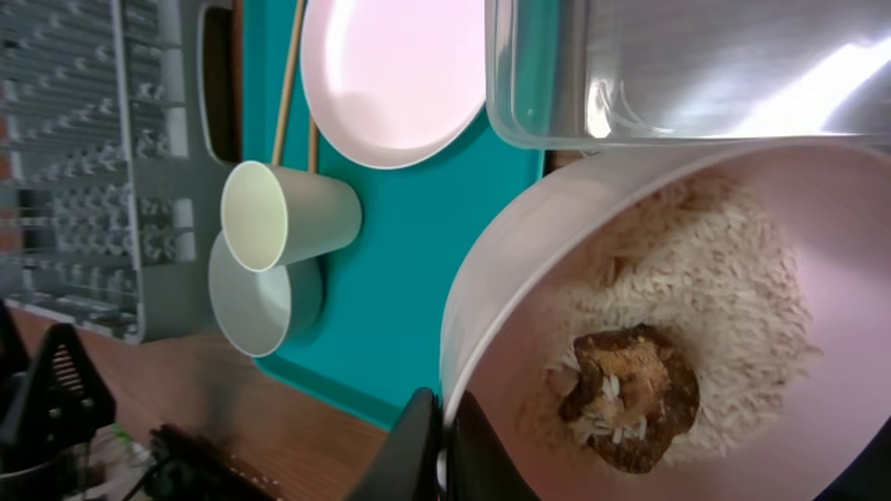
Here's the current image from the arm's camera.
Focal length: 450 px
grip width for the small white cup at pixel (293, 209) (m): 0.06
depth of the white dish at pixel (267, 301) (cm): 45
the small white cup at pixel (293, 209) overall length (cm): 10
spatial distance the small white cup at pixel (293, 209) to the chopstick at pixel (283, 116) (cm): 15
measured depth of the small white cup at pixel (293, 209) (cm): 30
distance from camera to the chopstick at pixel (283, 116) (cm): 41
